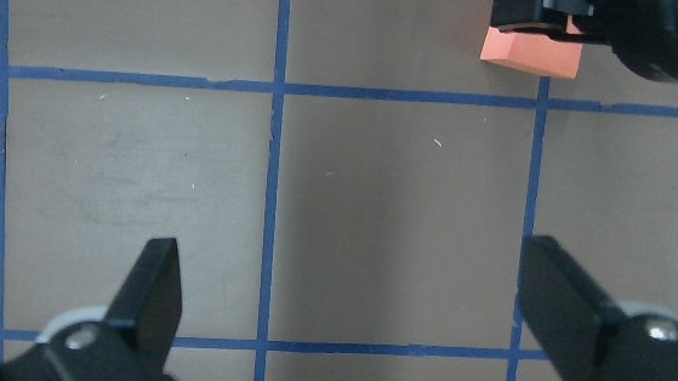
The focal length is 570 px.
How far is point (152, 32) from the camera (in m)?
0.49
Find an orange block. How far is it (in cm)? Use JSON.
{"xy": [529, 52], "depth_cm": 44.7}
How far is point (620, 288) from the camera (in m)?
0.54
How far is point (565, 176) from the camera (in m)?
0.52
